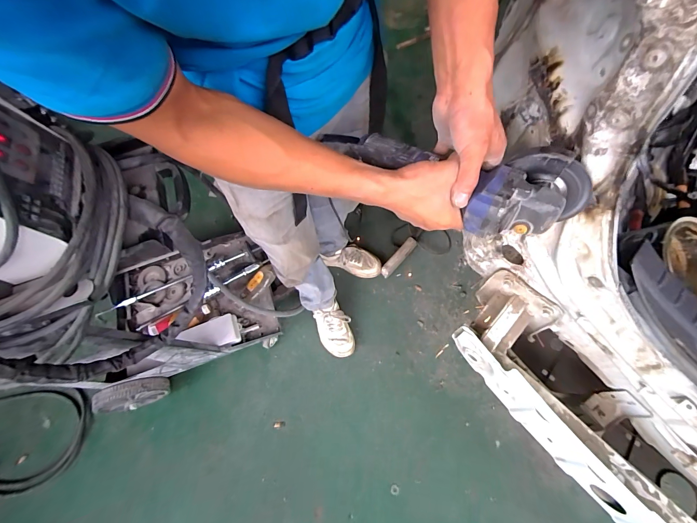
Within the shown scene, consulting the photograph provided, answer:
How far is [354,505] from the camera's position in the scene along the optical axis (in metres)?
0.931

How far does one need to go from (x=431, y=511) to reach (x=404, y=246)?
0.829 m

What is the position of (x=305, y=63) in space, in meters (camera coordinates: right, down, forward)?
(-0.050, -0.230, 0.373)

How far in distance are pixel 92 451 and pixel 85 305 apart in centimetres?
91.3

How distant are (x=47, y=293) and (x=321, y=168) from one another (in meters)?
0.511

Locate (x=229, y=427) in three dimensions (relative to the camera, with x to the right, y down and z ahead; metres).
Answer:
(-0.392, 0.548, 1.063)

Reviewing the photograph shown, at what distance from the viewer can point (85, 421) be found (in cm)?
113.4

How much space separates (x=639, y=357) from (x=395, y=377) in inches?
29.11

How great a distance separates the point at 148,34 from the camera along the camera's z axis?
219 mm

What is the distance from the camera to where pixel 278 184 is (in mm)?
338

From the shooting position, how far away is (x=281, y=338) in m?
1.142

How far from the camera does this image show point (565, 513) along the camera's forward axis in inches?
34.73

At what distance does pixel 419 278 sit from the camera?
3.941ft

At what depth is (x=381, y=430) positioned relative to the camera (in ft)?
3.275

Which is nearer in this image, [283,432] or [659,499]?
[659,499]

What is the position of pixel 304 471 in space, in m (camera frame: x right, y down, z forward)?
(-0.134, 0.641, 0.980)

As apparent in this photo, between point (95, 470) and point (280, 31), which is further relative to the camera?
point (95, 470)

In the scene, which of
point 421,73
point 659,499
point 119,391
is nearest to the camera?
point 659,499

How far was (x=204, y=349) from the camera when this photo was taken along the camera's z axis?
0.933 m

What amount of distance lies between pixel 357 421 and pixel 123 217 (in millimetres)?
853

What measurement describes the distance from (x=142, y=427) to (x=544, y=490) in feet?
4.222

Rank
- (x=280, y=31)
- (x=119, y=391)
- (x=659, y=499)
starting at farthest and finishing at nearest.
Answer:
1. (x=119, y=391)
2. (x=659, y=499)
3. (x=280, y=31)
